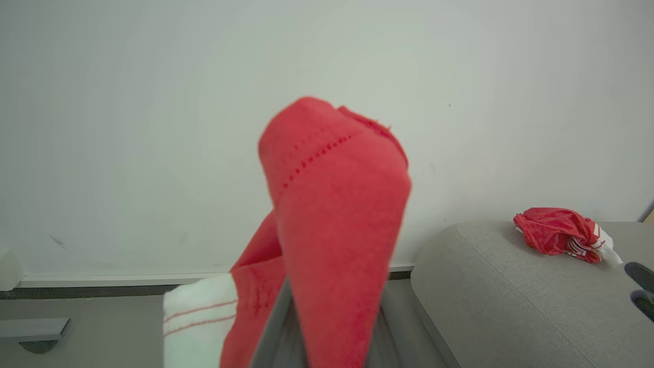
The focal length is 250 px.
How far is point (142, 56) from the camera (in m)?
0.43
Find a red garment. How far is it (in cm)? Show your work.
Location: (557, 230)
Edge pixels: (554, 254), (563, 208)
Apparent span = √((563 − 554)² + (254 − 208)²) = 47 px
Physical span ≈ 10.2 cm
Depth = focal length × physical span / apparent span = 250 × 10.2 / 47 = 54.3 cm
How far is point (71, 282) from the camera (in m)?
0.58
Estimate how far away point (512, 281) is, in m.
0.50
